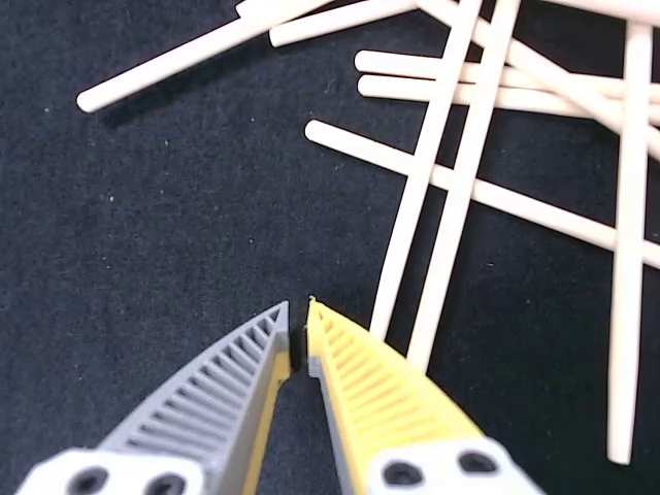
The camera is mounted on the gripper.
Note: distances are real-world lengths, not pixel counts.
For the log: distance between the spot at (54, 266) and the spot at (492, 264)?
Answer: about 13 centimetres
Camera-to-spot at (269, 241) range?
Answer: about 14 centimetres
what depth is the spot at (436, 34) at
Answer: about 14 centimetres
Compute the norm of the vector from the spot at (436, 34) to the spot at (135, 187).
Answer: about 10 centimetres
What's the depth to the spot at (99, 323)?
Answer: about 14 centimetres
how far away is the spot at (492, 264) from the camera in this shot
Answer: about 13 centimetres
From the spot at (99, 323), how far is the spot at (269, 241)?
Answer: about 6 centimetres
